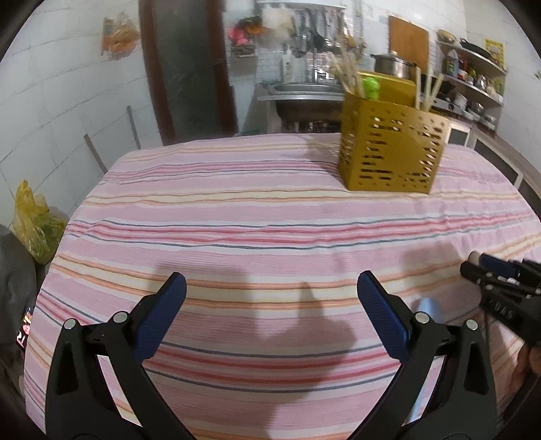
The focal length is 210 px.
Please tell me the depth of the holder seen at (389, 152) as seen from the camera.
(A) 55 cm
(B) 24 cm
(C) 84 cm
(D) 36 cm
(B) 24 cm
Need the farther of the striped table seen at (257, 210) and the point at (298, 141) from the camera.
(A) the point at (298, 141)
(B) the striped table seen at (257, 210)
(A) the point at (298, 141)
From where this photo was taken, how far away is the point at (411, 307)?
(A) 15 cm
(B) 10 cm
(A) 15 cm
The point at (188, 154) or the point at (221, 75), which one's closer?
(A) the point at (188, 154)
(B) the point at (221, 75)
(A) the point at (188, 154)
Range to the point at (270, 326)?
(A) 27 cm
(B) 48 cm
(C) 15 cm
(C) 15 cm
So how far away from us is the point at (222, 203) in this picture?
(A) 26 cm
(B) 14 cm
(A) 26 cm
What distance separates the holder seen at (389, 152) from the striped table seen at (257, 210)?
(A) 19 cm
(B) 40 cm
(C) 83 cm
(A) 19 cm
